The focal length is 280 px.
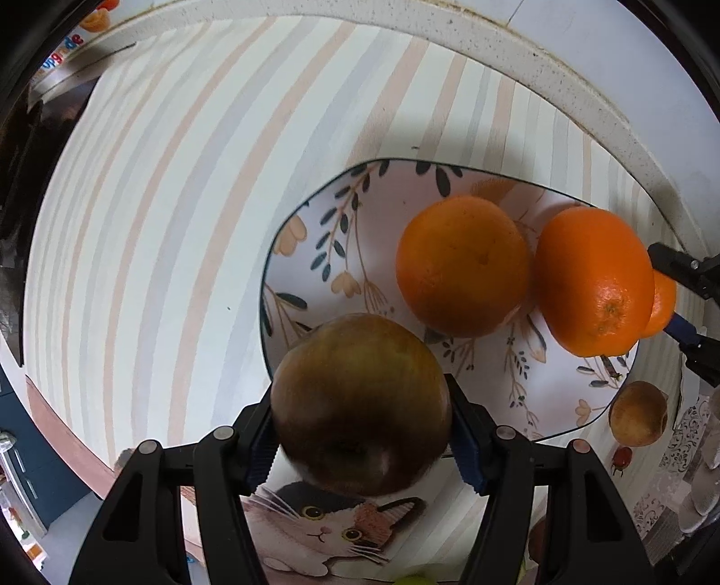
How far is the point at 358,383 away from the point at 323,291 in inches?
3.03

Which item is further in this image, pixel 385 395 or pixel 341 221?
pixel 341 221

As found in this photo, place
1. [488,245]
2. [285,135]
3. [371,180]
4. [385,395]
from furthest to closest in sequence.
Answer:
[285,135], [371,180], [488,245], [385,395]

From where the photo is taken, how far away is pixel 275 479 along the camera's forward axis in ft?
0.516

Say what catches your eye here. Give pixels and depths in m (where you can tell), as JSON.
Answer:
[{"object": "floral plate", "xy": [315, 252], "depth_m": 0.137}, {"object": "brown-green apple", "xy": [360, 405], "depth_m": 0.072}, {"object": "small brownish round fruit", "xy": [637, 419]}, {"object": "tiny red fruit", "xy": [621, 459]}]

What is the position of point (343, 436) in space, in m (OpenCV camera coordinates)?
(-0.005, 0.037, 0.072)

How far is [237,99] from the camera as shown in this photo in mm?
145

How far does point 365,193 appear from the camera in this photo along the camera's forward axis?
5.22 inches

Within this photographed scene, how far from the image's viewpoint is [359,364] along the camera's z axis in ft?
0.248

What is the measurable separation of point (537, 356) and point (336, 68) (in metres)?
0.248

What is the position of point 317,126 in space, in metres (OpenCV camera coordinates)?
(-0.029, -0.115, 0.149)

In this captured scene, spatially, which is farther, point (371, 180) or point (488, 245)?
point (371, 180)

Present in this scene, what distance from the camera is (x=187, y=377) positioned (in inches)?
5.98

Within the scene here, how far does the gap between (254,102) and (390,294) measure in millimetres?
166

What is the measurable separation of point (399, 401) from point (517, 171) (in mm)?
178

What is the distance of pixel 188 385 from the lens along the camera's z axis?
0.499 ft

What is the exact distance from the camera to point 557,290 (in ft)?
0.347

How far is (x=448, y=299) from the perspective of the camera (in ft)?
0.336
